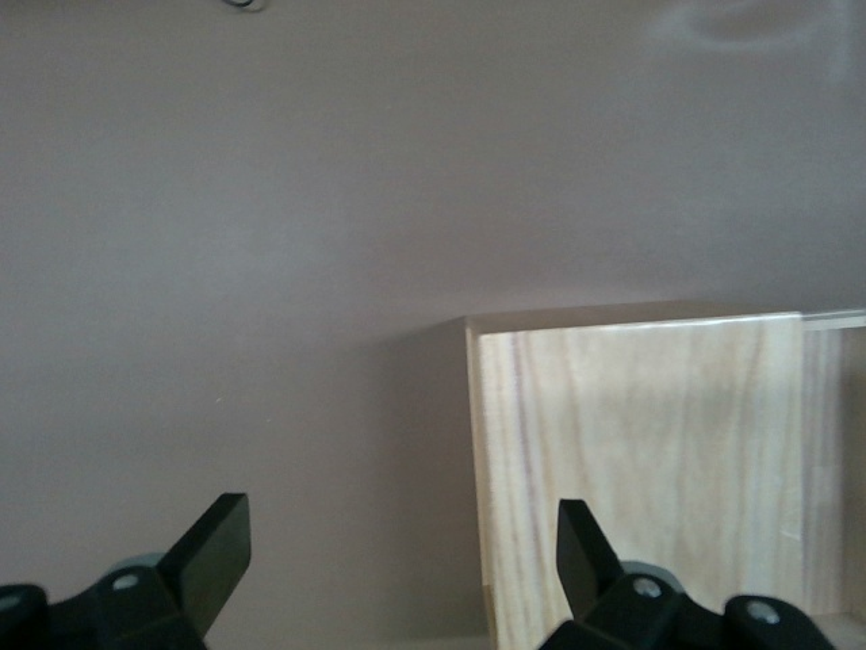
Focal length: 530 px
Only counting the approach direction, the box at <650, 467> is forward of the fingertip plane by 26cm.
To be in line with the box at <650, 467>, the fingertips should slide 18cm to the right.
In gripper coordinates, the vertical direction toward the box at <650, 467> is down.
